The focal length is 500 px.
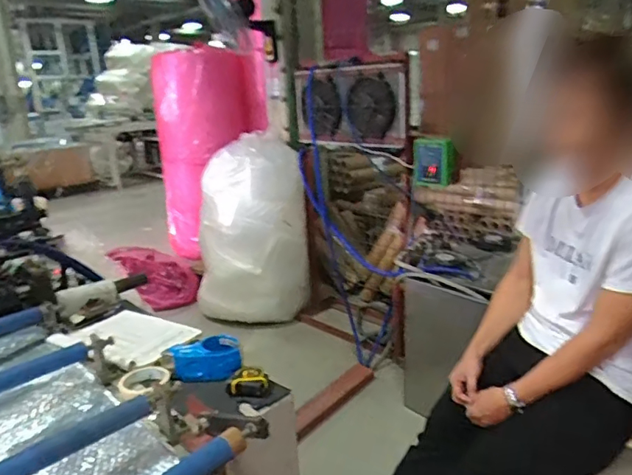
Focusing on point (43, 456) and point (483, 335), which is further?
point (483, 335)

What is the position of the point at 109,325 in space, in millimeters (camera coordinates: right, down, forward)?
(-504, 215, 1232)

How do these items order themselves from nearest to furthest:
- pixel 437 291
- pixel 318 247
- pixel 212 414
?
pixel 212 414, pixel 437 291, pixel 318 247

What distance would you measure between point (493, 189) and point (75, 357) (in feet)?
6.565

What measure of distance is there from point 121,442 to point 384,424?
4.506 feet

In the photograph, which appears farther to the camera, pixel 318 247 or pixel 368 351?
pixel 318 247

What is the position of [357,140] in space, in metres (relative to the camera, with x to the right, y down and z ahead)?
(0.207, -0.481, 2.506)

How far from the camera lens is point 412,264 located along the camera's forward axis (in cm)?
199.8

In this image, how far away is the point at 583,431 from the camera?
114.8 cm

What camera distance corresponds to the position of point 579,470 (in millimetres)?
1119

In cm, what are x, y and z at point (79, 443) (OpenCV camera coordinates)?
(-34.7, 30.2, 74.1)

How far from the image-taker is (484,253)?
208.2cm

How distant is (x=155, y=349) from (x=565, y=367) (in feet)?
2.901

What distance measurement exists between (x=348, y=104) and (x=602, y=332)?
5.467 feet

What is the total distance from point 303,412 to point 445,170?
1.155m

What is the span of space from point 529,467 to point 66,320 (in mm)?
1184

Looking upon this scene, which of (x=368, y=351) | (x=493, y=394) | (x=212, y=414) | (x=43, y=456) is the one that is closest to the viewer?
(x=43, y=456)

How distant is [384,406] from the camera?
6.848 ft

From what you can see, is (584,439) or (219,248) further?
(219,248)

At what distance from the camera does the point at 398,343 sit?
233.7 centimetres

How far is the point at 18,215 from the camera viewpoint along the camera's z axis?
131.9 cm

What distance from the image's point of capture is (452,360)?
86.79 inches

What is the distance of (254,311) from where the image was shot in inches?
115.94
